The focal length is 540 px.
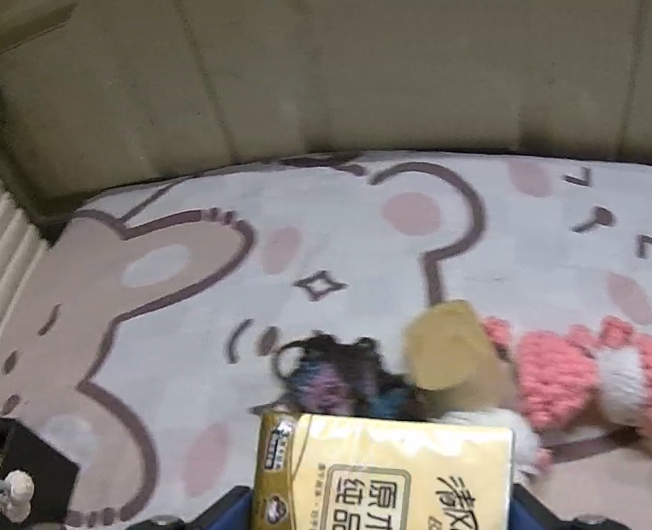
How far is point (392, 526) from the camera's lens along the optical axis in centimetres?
11.8

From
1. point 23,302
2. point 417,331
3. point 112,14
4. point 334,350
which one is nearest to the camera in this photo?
point 334,350

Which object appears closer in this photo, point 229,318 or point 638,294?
point 638,294

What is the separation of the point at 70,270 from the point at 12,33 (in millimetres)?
236

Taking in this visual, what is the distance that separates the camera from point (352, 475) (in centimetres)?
12.7

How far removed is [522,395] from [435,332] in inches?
2.57

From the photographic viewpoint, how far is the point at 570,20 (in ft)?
1.14

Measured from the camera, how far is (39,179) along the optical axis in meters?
0.55

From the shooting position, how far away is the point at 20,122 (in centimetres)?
48.5

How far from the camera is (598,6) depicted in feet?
1.09

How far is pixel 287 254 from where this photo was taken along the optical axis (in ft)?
1.37

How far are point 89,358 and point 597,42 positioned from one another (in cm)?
46.0

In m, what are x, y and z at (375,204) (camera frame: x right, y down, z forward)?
(0.038, -0.048, 0.429)

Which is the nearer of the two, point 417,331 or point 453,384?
point 453,384

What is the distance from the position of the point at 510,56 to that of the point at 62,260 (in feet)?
1.44

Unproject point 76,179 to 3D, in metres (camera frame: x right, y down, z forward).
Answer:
(-0.270, -0.101, 0.545)

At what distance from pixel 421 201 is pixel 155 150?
26.6 cm

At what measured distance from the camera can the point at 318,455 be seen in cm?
13.2

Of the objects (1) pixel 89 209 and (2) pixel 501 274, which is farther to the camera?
(1) pixel 89 209

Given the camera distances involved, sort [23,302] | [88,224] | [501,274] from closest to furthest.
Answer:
1. [501,274]
2. [23,302]
3. [88,224]

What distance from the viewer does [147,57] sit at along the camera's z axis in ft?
1.41

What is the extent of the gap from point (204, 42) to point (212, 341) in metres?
0.24

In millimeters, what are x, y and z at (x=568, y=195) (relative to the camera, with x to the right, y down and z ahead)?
(189, -61, 400)
